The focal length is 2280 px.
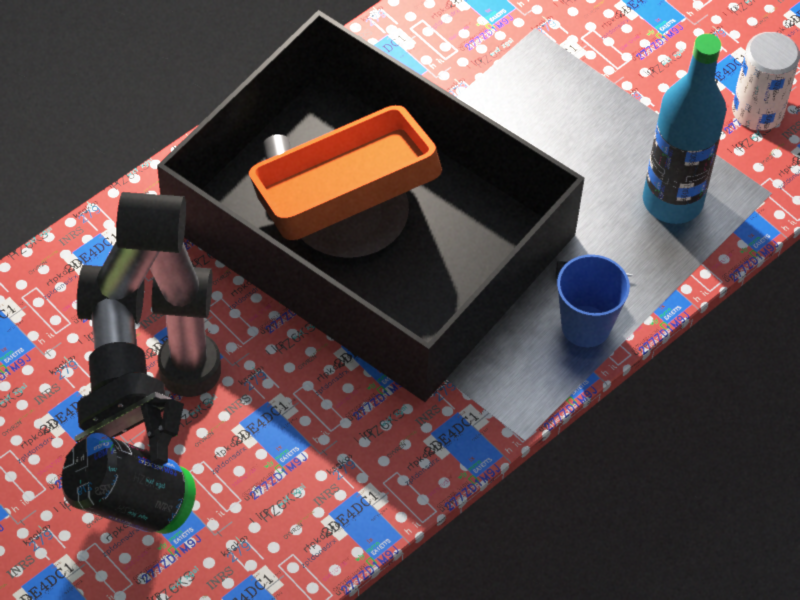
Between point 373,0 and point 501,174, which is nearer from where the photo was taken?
point 501,174

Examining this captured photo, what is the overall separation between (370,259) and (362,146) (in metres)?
0.137

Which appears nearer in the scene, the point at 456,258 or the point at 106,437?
the point at 106,437

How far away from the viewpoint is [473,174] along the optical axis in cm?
280.6

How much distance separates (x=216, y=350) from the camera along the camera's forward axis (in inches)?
103.32

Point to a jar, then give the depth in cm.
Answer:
(127, 485), 212.9 cm

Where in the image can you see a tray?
(345, 172)

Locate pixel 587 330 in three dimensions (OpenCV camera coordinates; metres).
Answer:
(0.217, 0.035, 2.636)

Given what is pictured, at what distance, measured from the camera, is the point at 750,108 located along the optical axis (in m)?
2.823

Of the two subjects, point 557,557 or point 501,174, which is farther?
point 557,557

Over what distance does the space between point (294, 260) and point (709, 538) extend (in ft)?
3.214

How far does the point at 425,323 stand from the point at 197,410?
0.949 ft

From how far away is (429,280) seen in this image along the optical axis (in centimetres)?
272.1

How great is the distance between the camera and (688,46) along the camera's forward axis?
9.604 ft

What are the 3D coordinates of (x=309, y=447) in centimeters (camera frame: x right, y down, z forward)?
(-10.3, 16.8, 259.9)

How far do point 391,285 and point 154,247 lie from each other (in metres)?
0.578

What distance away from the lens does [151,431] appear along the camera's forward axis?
216.8 cm

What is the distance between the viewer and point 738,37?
293.7 centimetres

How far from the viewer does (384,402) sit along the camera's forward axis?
2.633 m
